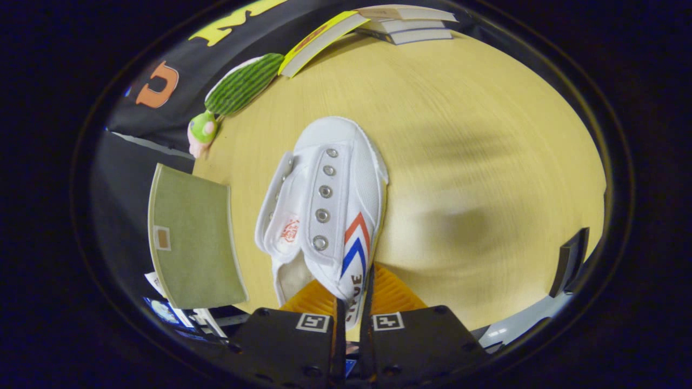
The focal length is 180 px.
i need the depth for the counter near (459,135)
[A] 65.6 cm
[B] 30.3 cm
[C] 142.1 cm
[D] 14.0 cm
D
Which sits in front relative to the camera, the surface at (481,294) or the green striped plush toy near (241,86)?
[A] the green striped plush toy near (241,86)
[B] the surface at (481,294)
B
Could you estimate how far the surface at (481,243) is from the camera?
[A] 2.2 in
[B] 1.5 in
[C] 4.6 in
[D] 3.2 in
C
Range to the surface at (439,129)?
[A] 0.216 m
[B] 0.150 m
B
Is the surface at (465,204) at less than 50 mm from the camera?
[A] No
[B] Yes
A
